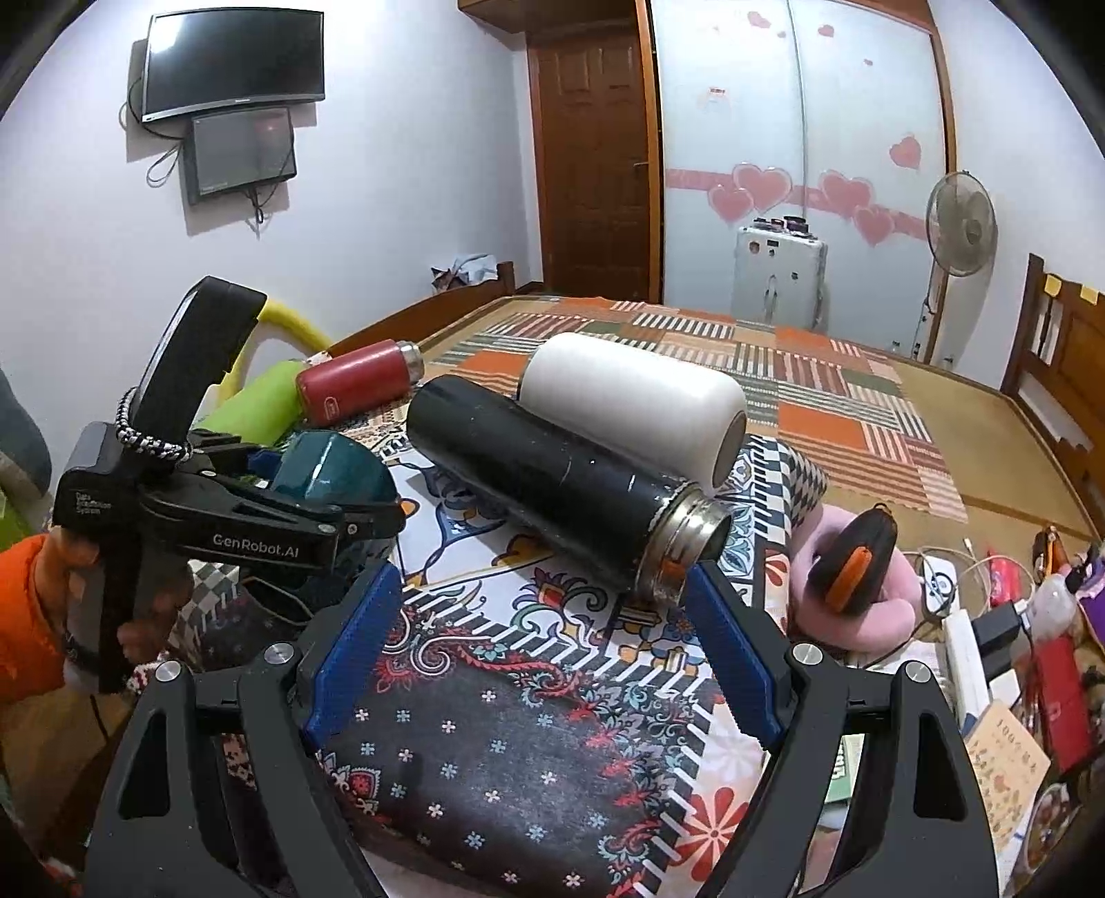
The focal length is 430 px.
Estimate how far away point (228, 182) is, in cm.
82.6
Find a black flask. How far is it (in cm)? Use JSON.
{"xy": [553, 484], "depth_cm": 19.9}
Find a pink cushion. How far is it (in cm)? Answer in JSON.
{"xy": [861, 632], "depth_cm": 29.5}
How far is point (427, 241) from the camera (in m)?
1.873
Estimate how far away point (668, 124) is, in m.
1.504
